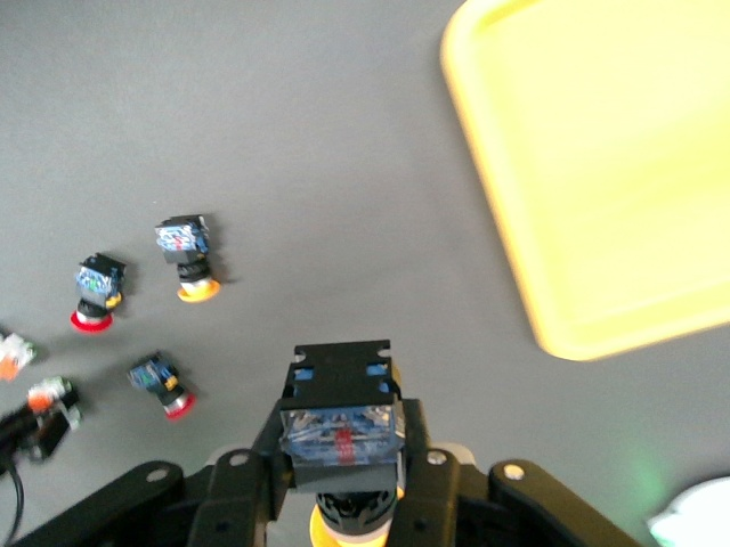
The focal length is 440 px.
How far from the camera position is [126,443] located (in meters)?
0.599

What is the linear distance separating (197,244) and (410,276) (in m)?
0.204

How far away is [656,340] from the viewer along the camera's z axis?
0.408 metres

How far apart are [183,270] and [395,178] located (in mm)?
219

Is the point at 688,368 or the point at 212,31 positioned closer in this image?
the point at 212,31

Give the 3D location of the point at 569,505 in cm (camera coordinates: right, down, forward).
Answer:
(4.4, 5.0, 9.5)

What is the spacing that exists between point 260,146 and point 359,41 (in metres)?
0.120

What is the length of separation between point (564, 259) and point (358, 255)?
0.626 ft

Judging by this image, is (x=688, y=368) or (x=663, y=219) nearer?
(x=663, y=219)

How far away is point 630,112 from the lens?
340 mm

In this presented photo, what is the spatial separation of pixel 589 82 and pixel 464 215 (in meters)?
0.140

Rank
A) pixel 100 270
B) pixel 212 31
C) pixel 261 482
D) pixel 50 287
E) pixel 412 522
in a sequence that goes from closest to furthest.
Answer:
pixel 412 522 → pixel 261 482 → pixel 212 31 → pixel 100 270 → pixel 50 287

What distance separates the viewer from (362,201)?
400mm

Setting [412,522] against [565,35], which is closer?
[412,522]

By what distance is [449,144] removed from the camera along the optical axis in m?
0.367

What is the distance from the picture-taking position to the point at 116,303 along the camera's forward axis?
45.7cm

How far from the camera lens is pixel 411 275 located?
43.3 centimetres

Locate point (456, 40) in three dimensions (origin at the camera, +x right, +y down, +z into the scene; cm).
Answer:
(6.1, -16.1, 30.0)

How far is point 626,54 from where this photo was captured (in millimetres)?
322

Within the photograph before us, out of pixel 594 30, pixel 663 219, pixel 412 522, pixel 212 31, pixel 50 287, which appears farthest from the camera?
pixel 50 287

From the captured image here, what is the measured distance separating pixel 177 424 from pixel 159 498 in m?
0.529

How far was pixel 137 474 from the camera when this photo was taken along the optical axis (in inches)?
4.27

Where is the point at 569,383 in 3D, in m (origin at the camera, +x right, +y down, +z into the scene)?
(0.221, 0.119, 0.482)
